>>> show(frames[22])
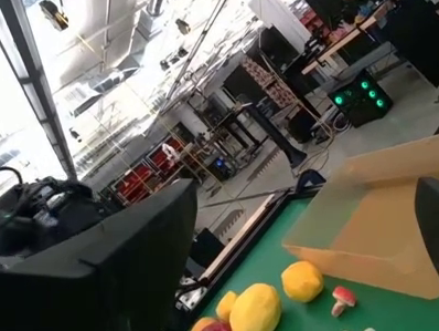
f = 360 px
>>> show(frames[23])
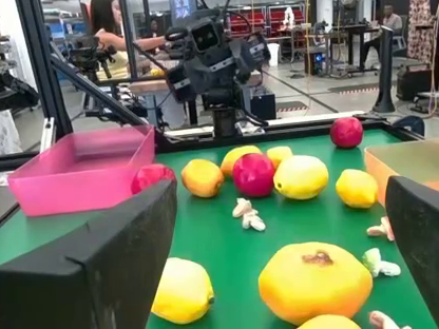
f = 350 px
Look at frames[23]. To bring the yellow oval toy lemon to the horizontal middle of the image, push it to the left.
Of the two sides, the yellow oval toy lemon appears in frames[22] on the right.
